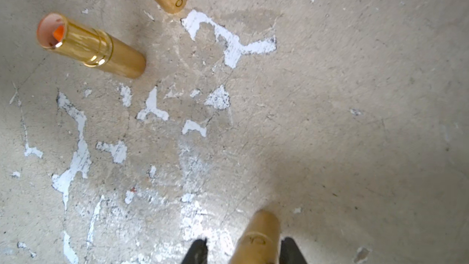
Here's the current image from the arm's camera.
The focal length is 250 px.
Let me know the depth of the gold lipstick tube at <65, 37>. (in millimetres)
Roughly 110 mm
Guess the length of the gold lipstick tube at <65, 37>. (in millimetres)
Roughly 58 mm
